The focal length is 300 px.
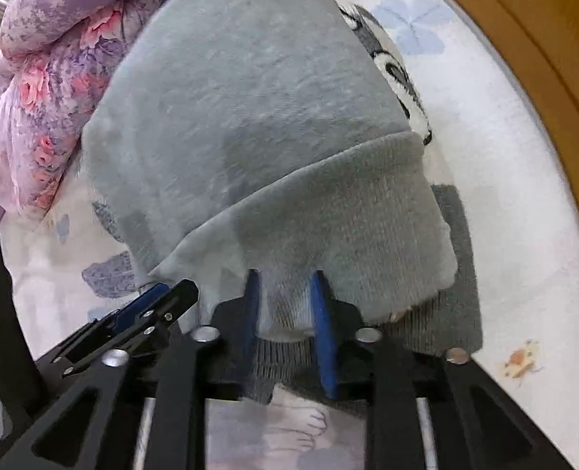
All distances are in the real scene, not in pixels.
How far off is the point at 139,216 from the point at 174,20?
0.483ft

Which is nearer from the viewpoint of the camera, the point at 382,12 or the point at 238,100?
the point at 238,100

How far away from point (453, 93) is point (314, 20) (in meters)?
0.226

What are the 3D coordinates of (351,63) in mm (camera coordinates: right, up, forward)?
(30, 81, 122)

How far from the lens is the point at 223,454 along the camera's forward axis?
0.360 m

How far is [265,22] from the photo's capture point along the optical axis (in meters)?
0.120

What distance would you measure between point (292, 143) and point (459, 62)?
0.280 meters

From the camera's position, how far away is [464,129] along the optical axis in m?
0.261

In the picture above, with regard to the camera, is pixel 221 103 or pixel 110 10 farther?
pixel 110 10

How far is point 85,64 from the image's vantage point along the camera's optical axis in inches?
13.83

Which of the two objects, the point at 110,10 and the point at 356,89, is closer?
the point at 356,89

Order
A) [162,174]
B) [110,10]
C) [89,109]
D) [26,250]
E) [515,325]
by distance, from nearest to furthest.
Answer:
1. [162,174]
2. [515,325]
3. [110,10]
4. [89,109]
5. [26,250]

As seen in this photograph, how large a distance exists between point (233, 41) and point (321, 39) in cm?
4.5

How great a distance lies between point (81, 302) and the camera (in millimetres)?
489

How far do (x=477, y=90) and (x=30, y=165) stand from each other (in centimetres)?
80.0

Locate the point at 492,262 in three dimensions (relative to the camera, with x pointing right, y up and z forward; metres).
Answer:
(0.207, -0.033, 0.251)

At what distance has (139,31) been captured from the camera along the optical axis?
14.35 inches

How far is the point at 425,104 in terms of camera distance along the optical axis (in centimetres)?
27.4

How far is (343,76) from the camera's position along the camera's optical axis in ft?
0.399

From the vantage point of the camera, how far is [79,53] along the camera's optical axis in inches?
13.31

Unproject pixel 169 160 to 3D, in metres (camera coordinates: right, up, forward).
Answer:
(-0.077, 0.047, 0.174)

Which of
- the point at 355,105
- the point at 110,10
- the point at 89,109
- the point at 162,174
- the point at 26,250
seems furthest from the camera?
the point at 26,250

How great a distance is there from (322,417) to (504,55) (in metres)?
0.471
